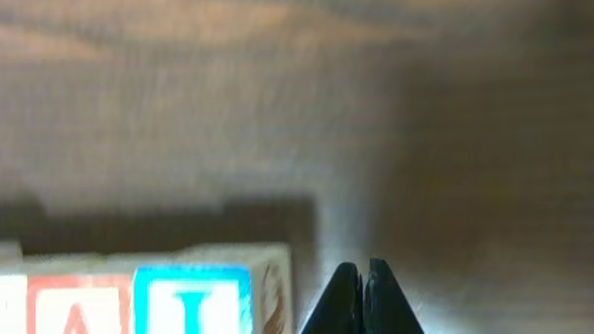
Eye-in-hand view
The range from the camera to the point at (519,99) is 0.120 m.
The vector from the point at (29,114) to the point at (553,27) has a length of 0.167 m.
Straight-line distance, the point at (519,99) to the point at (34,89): 0.155 m.
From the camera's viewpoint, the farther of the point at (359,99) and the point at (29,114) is the point at (29,114).
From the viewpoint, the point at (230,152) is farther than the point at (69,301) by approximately 0.021 m.
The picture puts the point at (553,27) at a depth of 0.117 m.
